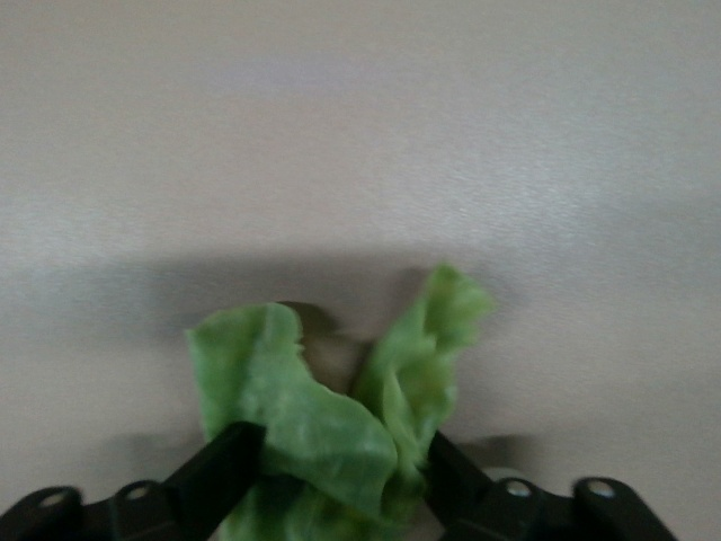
- What's the z-distance of the spot at pixel (572, 362) from the camera? Measure in mm. Just the number.
= 133
- What's the depth to the spot at pixel (522, 138)? Measure in mm. Just the number.
= 131
- Give me the range from the camera to the spot at pixel (592, 401). Measure in mm. Just the number.
= 134
- How far from the camera would you say the spot at pixel (400, 347) is? Measure in mm. Just the number.
= 122
- From where this photo was taken, how far away is the spot at pixel (208, 374)? Measure in mm. Just the number.
= 124
- In this picture, how far from the camera is the spot at pixel (175, 97)? Measure in mm. Just the number.
= 137
